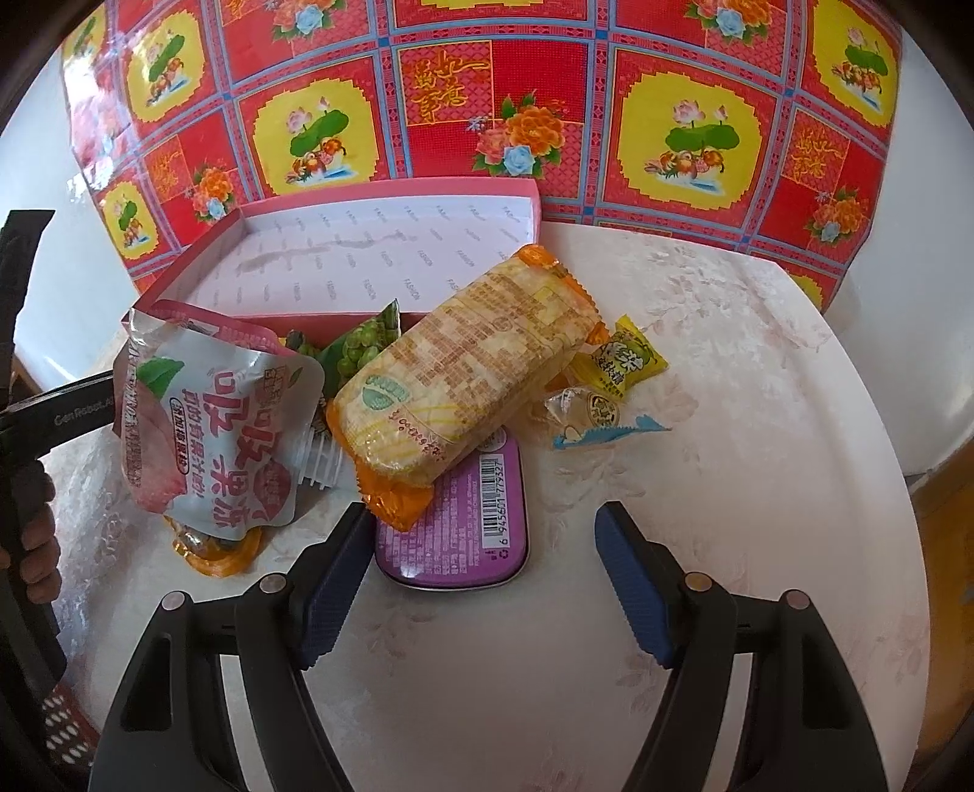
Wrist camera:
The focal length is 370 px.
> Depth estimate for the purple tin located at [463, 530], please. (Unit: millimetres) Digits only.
104
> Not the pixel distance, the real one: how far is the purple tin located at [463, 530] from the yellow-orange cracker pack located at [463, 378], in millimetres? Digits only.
44
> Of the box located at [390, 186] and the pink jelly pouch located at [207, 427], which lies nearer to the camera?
pink jelly pouch
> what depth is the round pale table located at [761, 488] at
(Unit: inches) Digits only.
4.8
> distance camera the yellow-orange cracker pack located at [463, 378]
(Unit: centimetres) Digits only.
10.5
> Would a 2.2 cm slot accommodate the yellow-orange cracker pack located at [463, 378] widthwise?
No
